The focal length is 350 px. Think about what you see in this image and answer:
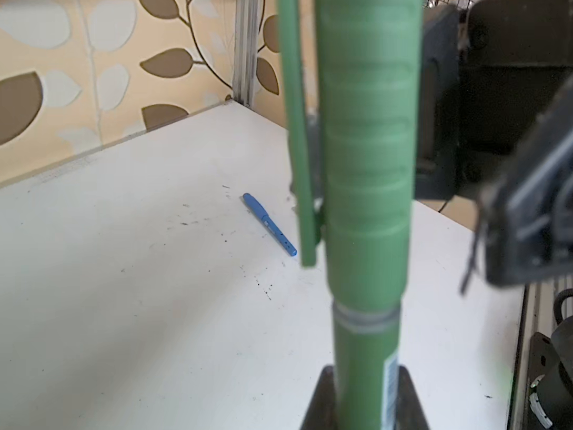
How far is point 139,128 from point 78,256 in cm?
30.3

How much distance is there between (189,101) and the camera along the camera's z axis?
2.600 feet

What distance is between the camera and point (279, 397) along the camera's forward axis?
0.40 meters

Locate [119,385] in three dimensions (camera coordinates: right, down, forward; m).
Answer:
(-0.155, 0.152, 0.401)

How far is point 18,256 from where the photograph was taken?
50.0 cm

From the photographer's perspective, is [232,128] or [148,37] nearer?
[148,37]

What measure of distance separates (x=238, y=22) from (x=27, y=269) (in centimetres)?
56.5

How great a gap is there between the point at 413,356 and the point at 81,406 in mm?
343

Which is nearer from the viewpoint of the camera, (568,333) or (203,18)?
(568,333)

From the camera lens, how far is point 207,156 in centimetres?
68.3

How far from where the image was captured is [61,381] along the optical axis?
0.40 metres

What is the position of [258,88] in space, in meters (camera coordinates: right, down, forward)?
(-0.063, -0.288, 0.872)

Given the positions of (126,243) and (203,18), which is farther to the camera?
(203,18)

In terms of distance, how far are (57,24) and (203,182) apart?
276mm

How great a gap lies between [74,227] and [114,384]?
0.22 m

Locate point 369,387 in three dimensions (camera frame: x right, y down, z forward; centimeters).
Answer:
(1.4, 2.7, 6.0)

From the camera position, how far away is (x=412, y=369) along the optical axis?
42.1 cm

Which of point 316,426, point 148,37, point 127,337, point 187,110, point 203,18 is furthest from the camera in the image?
point 187,110

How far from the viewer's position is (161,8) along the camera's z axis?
64.7cm

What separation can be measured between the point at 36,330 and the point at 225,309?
7.10 inches

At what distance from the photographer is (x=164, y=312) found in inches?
18.01

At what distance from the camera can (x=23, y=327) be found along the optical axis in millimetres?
439

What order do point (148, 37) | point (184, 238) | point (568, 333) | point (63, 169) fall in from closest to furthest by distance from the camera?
point (568, 333) < point (184, 238) < point (63, 169) < point (148, 37)
